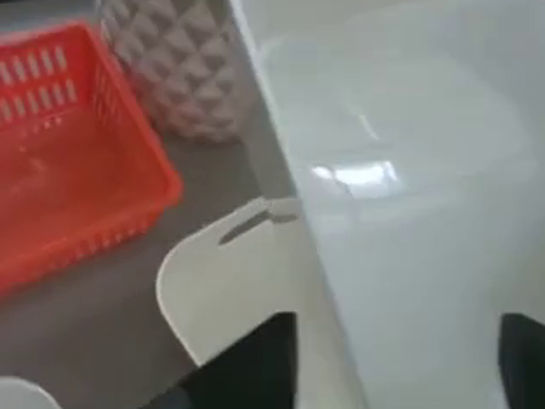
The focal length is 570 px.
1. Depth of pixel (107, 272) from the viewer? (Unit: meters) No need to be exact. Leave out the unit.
0.33
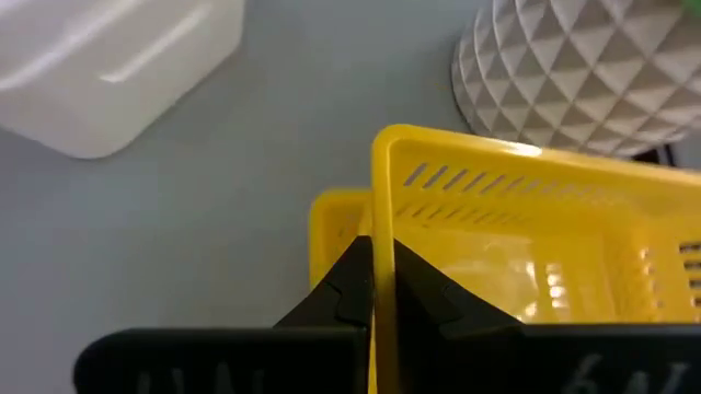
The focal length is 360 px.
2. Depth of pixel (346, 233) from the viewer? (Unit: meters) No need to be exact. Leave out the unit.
0.14
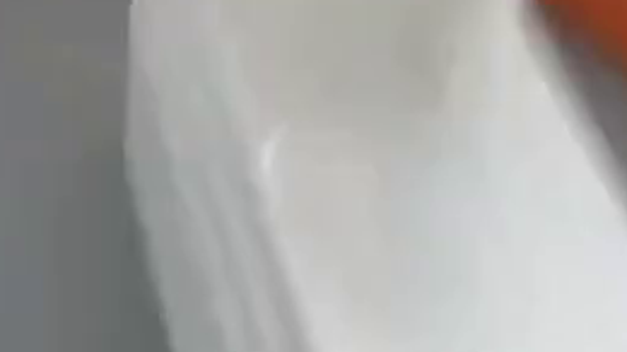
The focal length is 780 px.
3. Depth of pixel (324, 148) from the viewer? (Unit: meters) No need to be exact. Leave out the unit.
0.35
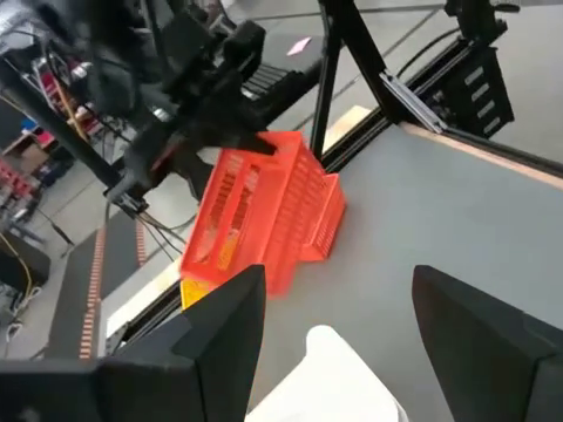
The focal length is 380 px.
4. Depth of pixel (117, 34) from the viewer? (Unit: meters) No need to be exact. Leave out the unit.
0.33
